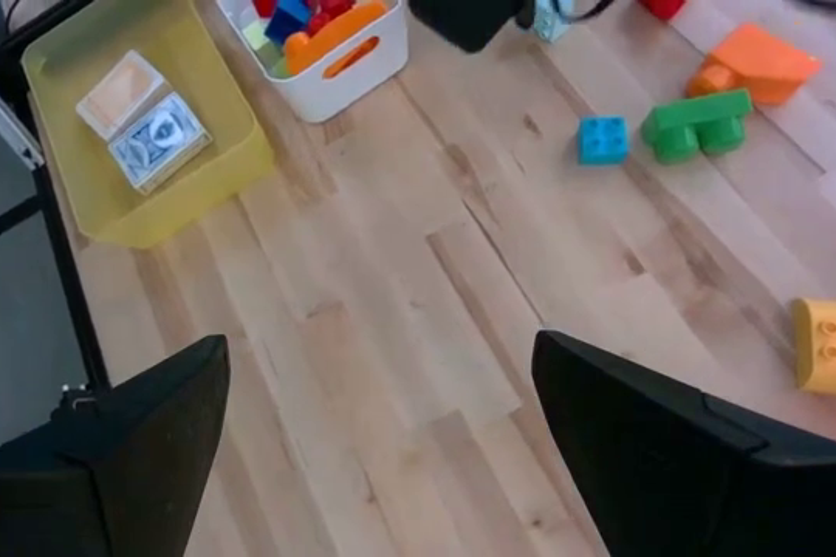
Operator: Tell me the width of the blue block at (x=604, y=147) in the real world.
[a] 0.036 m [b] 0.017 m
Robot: a
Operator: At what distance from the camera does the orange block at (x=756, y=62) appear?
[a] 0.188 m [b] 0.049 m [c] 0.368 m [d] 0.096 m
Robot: c
